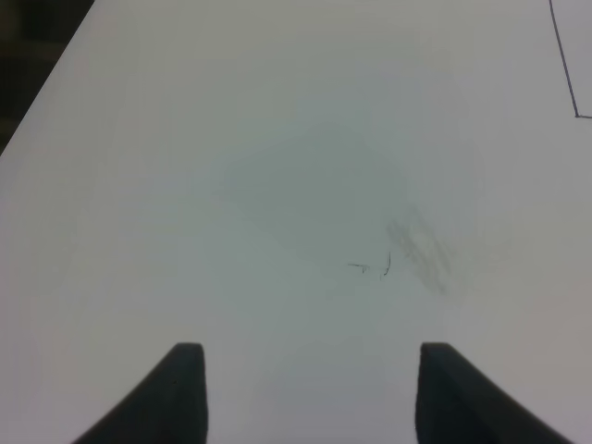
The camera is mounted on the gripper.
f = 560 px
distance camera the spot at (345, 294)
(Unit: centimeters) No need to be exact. 38 centimeters
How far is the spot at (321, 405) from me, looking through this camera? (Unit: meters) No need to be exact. 0.34 meters
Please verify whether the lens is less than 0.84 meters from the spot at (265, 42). yes
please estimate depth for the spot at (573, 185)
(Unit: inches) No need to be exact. 17 inches
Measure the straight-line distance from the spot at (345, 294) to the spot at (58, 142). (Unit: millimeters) 253 millimeters
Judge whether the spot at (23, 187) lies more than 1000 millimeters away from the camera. no
